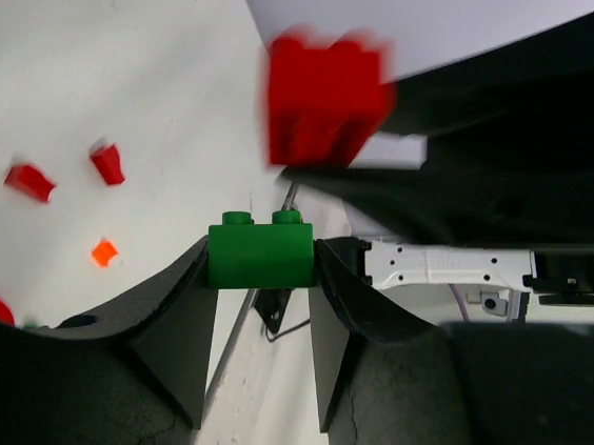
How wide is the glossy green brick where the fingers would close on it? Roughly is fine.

My estimate is 2 centimeters.

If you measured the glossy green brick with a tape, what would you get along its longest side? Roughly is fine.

Around 3 centimeters long.

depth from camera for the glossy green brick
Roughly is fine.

Maybe 12 centimeters.

